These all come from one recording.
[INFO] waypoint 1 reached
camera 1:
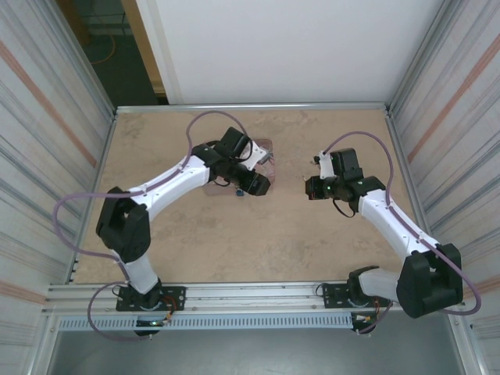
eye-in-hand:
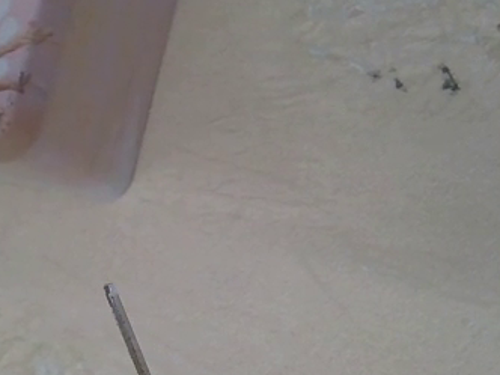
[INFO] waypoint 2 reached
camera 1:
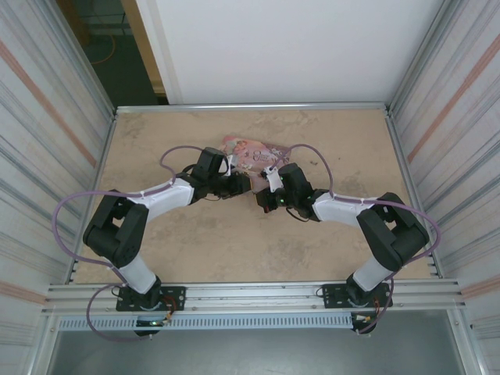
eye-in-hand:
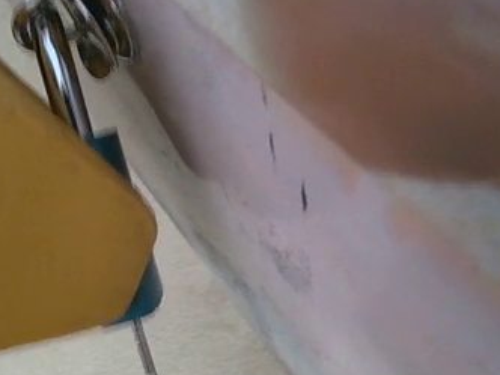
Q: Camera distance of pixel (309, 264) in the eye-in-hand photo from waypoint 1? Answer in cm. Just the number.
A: 22.0
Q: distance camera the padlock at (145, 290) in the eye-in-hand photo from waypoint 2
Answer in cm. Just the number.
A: 7.8
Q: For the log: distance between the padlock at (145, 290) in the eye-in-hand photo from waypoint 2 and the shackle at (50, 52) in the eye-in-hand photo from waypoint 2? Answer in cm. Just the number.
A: 3.4
